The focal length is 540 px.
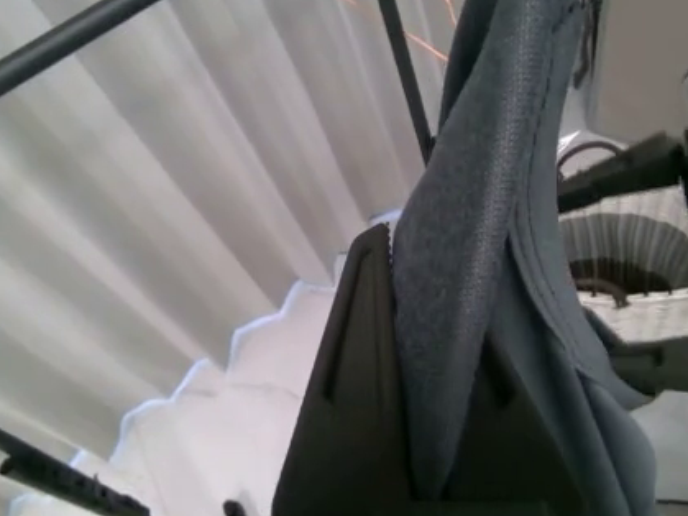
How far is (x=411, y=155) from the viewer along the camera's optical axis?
64.79 inches

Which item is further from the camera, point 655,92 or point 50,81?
point 655,92

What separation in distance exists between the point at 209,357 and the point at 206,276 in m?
0.250

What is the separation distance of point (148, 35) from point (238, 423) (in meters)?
1.008

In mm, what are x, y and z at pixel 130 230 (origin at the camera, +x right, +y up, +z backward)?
(-523, 66, -1318)

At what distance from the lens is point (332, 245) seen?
1693mm

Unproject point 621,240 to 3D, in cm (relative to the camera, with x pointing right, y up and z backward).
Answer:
(61.3, 3.8, -116.5)

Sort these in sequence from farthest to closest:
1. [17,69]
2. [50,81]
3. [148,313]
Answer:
[148,313]
[50,81]
[17,69]

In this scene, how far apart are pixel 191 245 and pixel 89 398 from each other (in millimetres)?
539

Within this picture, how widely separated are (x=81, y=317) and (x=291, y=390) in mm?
582

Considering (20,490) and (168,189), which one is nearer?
(168,189)

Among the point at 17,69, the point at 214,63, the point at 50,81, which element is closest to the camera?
the point at 17,69

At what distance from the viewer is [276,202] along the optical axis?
57.85 inches

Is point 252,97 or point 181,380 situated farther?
point 181,380

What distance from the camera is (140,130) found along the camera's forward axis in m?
1.195

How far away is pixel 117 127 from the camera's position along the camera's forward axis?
1.170 metres

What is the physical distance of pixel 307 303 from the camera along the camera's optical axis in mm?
1699

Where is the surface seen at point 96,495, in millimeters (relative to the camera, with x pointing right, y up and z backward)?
(-365, -350, -786)

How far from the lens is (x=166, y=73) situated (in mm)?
1166

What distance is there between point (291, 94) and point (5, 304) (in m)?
0.840

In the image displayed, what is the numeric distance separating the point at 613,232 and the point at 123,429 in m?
1.442

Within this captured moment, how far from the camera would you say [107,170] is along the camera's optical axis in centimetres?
121.9

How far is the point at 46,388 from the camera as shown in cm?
140.6
